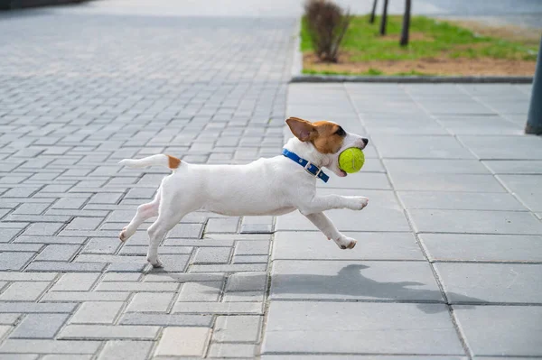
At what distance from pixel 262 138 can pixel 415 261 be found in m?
3.93

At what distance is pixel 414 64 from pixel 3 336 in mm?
12667

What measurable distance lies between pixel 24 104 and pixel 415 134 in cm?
589

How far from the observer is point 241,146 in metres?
7.95

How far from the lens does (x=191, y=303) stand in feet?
13.4

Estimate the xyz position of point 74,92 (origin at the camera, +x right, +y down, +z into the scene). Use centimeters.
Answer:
(-329, -147, 1161)

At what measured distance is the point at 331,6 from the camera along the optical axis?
15.8 metres

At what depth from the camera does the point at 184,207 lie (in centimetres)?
444

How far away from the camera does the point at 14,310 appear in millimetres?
3969

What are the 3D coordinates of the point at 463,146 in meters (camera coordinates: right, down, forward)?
(2.24, -0.39, 8.05)

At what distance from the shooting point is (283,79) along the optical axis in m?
13.3

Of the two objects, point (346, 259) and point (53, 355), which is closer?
point (53, 355)

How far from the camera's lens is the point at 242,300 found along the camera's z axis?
13.6 feet

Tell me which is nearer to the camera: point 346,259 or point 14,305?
point 14,305

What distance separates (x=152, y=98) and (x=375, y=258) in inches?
281

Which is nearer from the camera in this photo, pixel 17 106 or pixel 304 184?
pixel 304 184

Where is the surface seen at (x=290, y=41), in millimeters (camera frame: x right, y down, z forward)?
(572, -4071, 20438)

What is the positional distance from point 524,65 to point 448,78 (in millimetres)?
2706

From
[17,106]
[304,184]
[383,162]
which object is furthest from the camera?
[17,106]

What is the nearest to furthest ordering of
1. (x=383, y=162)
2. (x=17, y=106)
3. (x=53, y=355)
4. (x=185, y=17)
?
(x=53, y=355) < (x=383, y=162) < (x=17, y=106) < (x=185, y=17)

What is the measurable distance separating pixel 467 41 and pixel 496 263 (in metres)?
15.8

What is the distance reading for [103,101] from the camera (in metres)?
10.9

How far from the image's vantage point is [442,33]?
22.1 m
